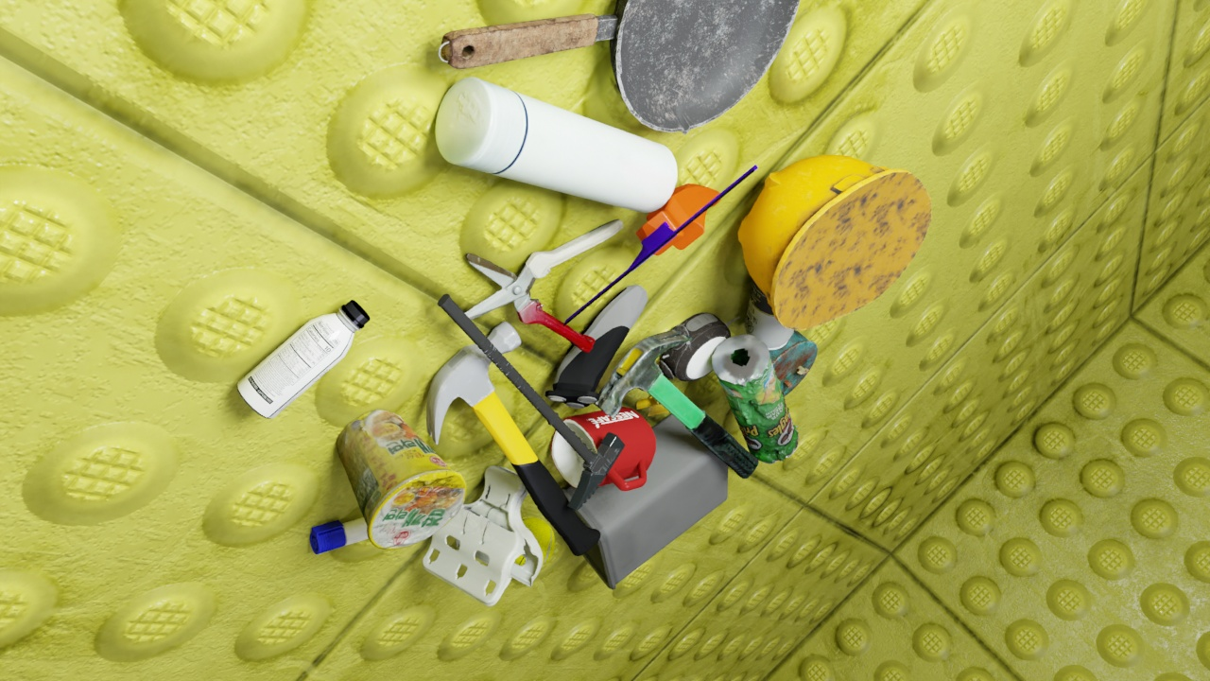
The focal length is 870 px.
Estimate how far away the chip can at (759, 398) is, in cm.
112.3
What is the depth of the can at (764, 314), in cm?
111.4
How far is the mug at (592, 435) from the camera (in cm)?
105.0
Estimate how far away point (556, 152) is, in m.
0.686
